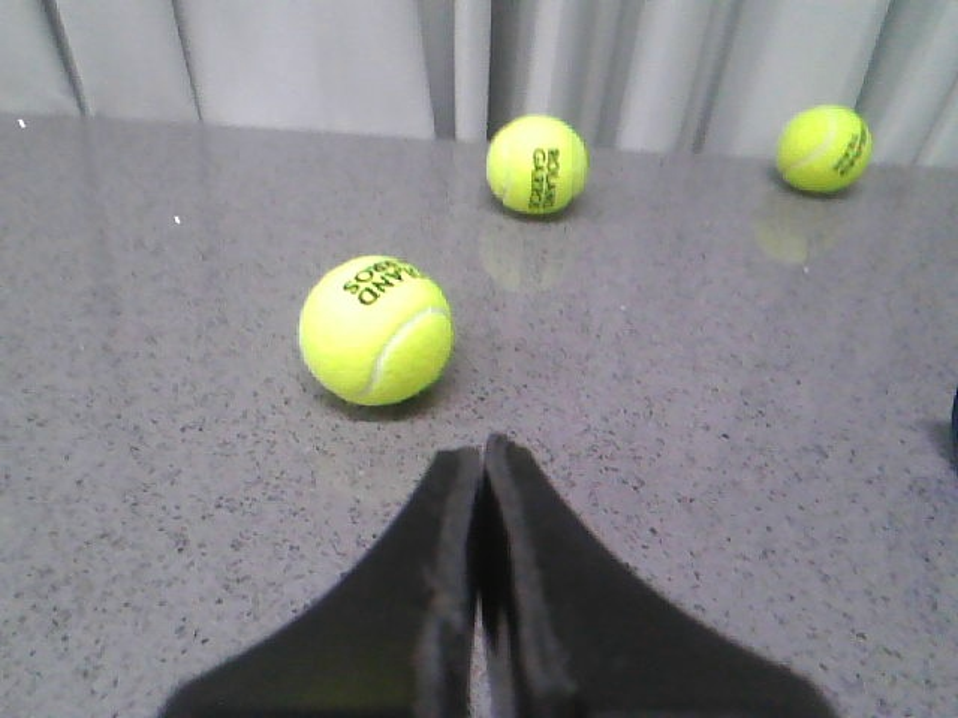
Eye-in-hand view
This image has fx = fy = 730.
the tennis ball at (374, 329)_width ... 2.7 in
the tennis ball at (374, 329) z-depth ... 12.0 in
